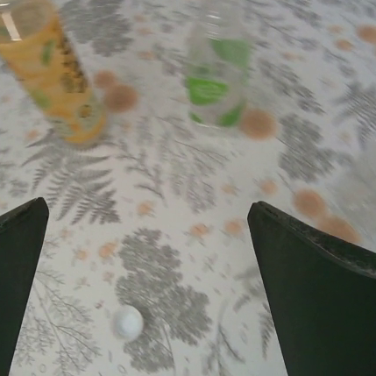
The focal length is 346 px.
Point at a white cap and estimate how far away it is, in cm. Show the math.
Pixel: (126, 321)
Opposite edges: (115, 311), (139, 335)
Apparent size = √((139 - 115)² + (335 - 311)²) = 34 px
Real size ≈ 3.0 cm
Depth = focal length · real size / apparent size = 346 · 3.0 / 34 = 30.5 cm
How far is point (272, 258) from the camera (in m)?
0.120
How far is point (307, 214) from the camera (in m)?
0.344
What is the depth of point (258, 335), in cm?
30.2
